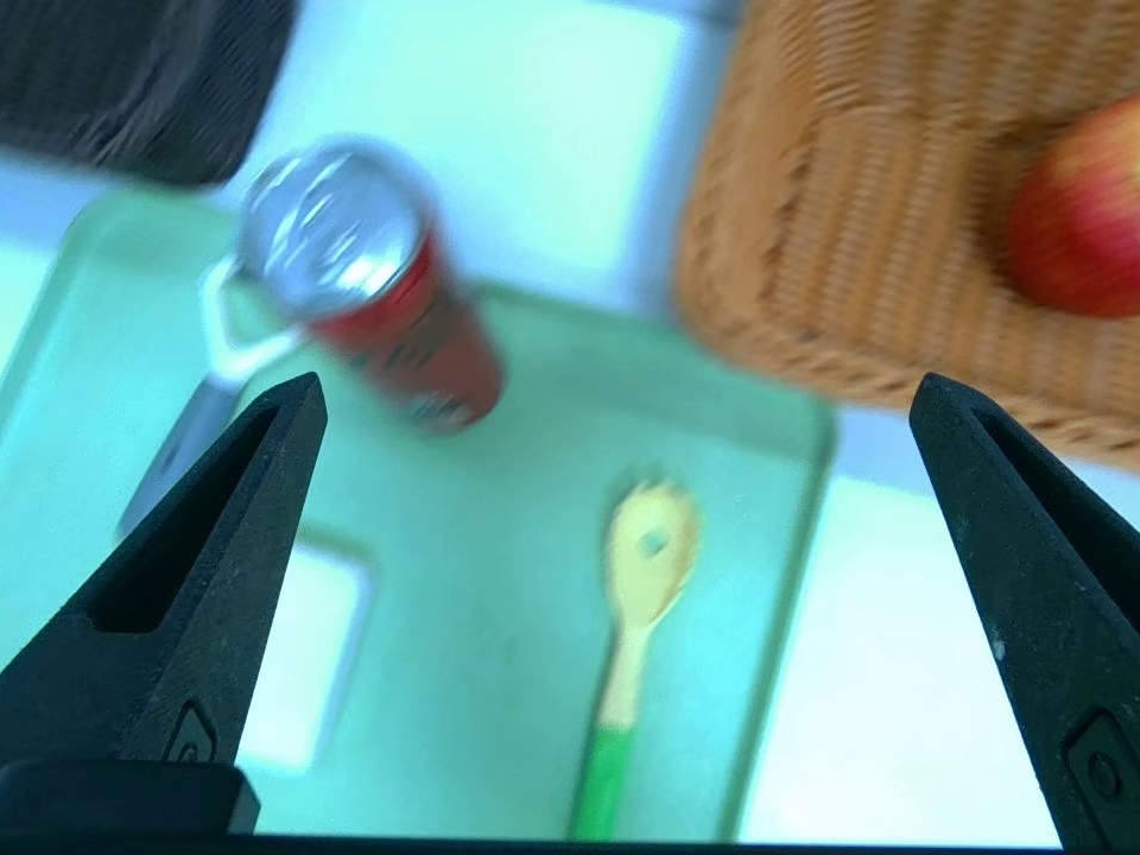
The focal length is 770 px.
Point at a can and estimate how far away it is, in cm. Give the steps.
Pixel: (339, 247)
Endpoints: (331, 347), (434, 220)
Span in pixels = √((434 - 331)² + (347 - 220)²) = 164 px
Actual span ≈ 4.8 cm
Distance from the camera = focal length · actual span / span in pixels = 770 · 4.8 / 164 = 22.5 cm
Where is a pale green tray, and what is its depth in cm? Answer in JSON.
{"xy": [472, 512], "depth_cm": 34.6}
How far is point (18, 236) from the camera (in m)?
0.400
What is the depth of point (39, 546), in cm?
35.8
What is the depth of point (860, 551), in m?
0.330
